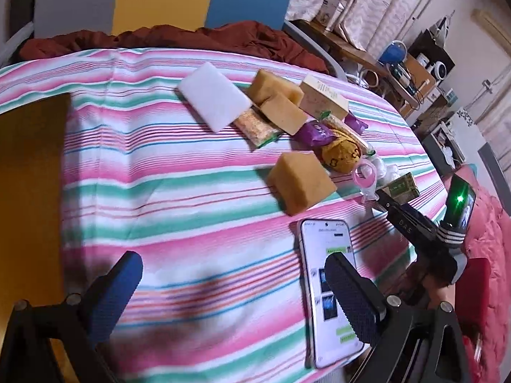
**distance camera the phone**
That's 15.8 centimetres.

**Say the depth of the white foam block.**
About 25.7 centimetres.

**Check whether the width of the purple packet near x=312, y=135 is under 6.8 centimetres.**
yes

